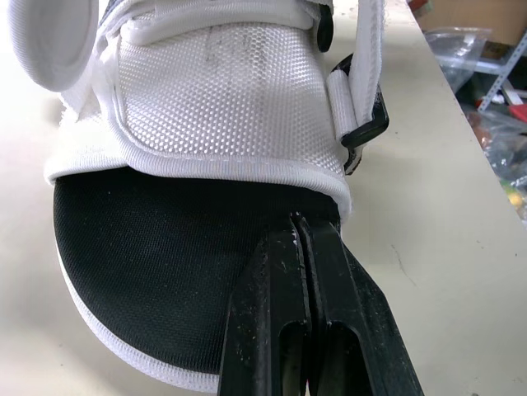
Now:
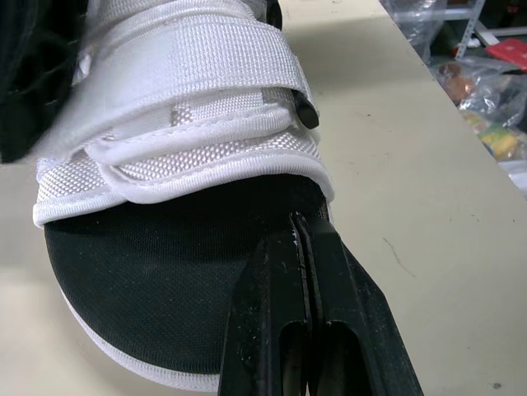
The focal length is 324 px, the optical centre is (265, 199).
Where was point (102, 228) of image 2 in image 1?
moved
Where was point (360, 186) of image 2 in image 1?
[381, 195]
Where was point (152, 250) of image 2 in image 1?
moved
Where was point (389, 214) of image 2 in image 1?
[404, 227]
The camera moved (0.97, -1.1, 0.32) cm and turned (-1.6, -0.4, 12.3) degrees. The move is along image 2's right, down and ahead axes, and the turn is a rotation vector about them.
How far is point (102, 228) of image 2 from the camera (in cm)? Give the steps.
Match in image 1: it moved, so can't triangulate
Depth by eye: about 9.9 cm
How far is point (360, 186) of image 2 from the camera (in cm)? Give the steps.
Match in image 1: (381, 195)
Lens distortion: small
Without the rotation = (381, 195) rotated by (1.6, 0.4, -12.3) degrees = (379, 161)
Shift in y = 161 - 186 = -25 px
Pixels from centre = 161 - 199 = -38 px
Depth = (focal length * move down - pixels from centre * move ahead) / shift = (324 * (-1.1) - (-38) * 0.32) / (-25) = (-356.4 - (-12.16)) / (-25) = -344.24 / (-25) = 13.8 cm
